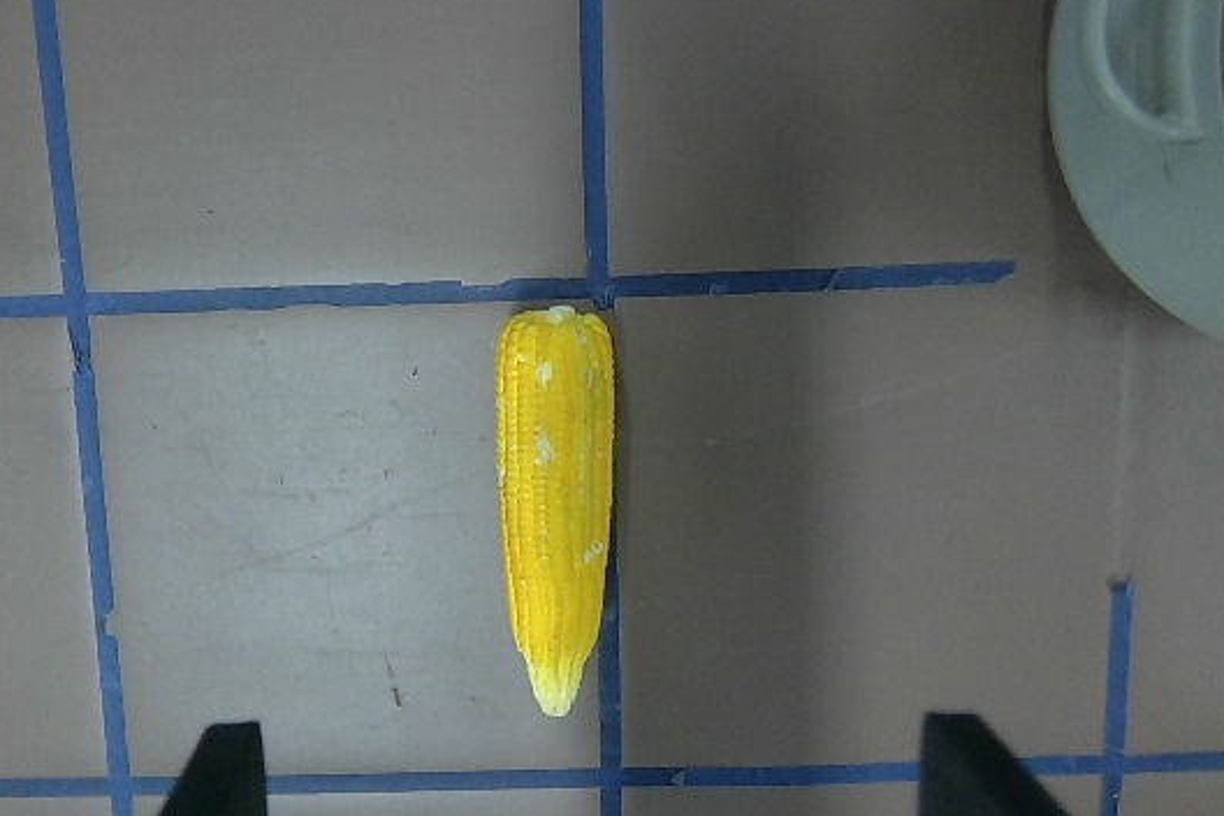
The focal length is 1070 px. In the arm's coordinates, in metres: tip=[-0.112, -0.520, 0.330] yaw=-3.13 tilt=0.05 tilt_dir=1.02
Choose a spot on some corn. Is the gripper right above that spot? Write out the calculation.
Corn: pixel (552, 367)
Going straight down, the gripper lands at: (550, 397)
Gap right in the picture ≈ 0.001 m
Gap up in the picture ≈ 0.012 m
Picture right, in the arm's axes = (cos(yaw), sin(yaw)) = (cos(-3.13), sin(-3.13)) = (-1.000, -0.012)
Picture up, in the arm's axes = (-sin(yaw), cos(yaw)) = (0.012, -1.000)
Move = gap right × picture right + gap up × picture up = 0.001 × (-1.000, -0.012) + 0.012 × (0.012, -1.000) = (-0.001, -0.012) m
New position = tip + move = (-0.112, -0.520) + (-0.001, -0.012) = (-0.113, -0.532) m
Length of the move = √((-0.001)² + (-0.012)²) = 0.012 m
Lined up (within 0.02 m)? 0.012 < 0.02, so yes
